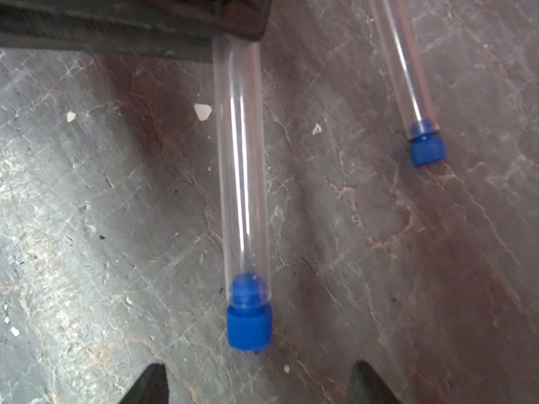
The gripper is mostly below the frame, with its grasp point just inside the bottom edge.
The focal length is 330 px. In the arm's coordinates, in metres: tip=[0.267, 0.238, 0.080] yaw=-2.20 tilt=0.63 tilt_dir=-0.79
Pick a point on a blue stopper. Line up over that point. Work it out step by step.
Blue stopper: at (250, 309)
Going straight down, the gripper lands at: (239, 334)
Gap right in the picture ≈ -0.001 m
Gap up in the picture ≈ 0.019 m
Picture right, in the arm's axes = (cos(yaw), sin(yaw)) = (cos(-2.20), sin(-2.20)) = (-0.589, -0.808)
Picture up, in the arm's axes = (-sin(yaw), cos(yaw)) = (0.808, -0.589)
Move = gap right × picture right + gap up × picture up = -0.001 × (-0.589, -0.808) + 0.019 × (0.808, -0.589) = (0.016, -0.010) m
Target = tip + move = (0.267, 0.238) + (0.016, -0.010) = (0.283, 0.228) m
Length of the move = √(0.016² + (-0.010)²) = 0.019 m
Lined up before the move (within 0.02 m)? 0.019 < 0.02, so yes
